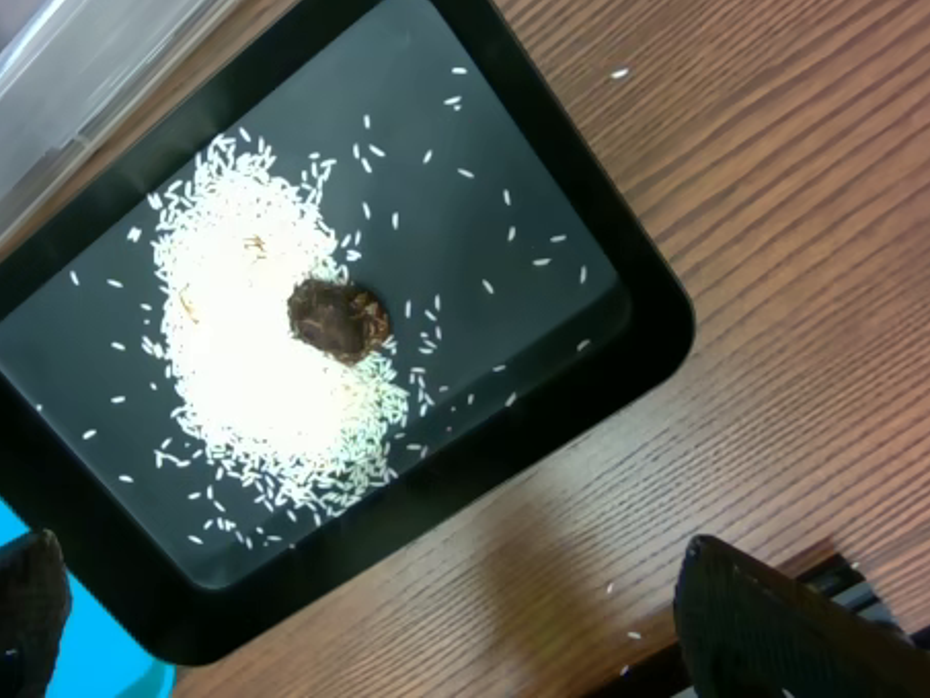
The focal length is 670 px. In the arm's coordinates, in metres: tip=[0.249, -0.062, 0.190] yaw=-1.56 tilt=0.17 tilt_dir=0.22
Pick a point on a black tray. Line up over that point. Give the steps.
Black tray: at (579, 267)
Where the gripper would land: (386, 287)
Gap right in the image ~ 0.080 m
Gap up in the image ~ 0.010 m
Image right, in the arm's axes = (cos(yaw), sin(yaw)) = (cos(-1.56), sin(-1.56)) = (0.011, -1.000)
Image up, in the arm's axes = (-sin(yaw), cos(yaw)) = (1.000, 0.011)
Move = gap right * image right + gap up * image up = 0.080 * (0.011, -1.000) + 0.010 * (1.000, 0.011) = (0.011, -0.080) m
Target = tip + move = (0.249, -0.062) + (0.011, -0.080) = (0.260, -0.142) m
Distance to move = sqrt(0.011**2 + (-0.080)**2) = 0.081 m
Lined up before the move (within 0.02 m)? 0.081 >= 0.02, so no
